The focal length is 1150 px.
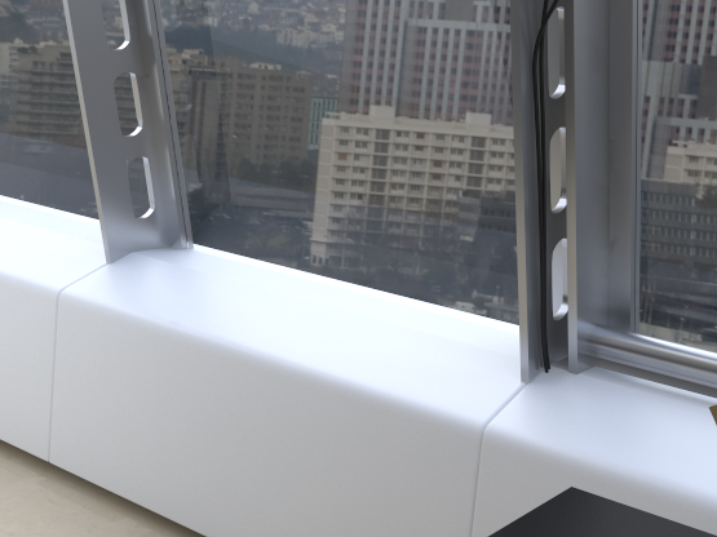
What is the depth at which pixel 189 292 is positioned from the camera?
3544mm

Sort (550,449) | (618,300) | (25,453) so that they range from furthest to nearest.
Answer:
1. (25,453)
2. (618,300)
3. (550,449)

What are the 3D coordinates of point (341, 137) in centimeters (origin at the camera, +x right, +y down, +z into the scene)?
(-5, -39, 338)

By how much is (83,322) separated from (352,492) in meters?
1.08

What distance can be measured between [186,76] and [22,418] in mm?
1273

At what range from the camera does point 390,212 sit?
339cm

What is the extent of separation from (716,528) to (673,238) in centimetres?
73

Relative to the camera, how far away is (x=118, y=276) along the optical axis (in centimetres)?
369

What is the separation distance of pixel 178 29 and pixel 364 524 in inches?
64.8

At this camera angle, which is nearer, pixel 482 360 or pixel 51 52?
pixel 482 360

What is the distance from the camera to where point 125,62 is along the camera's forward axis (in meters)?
3.65

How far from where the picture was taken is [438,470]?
2.87 meters

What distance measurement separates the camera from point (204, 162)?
12.4 ft

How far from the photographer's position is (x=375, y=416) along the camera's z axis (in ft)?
9.71

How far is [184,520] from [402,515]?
0.78 m

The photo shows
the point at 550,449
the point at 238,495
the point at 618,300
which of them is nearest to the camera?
the point at 550,449

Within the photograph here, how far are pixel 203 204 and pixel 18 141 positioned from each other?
3.20ft

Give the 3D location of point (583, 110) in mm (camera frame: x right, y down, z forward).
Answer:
(518, -369, 2701)

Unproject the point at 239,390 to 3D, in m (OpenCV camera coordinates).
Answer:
(-0.33, 0.34, 3.22)

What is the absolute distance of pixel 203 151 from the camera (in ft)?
12.3

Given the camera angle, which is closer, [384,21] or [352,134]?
[384,21]

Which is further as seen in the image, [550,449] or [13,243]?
[13,243]

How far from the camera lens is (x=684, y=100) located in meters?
2.74
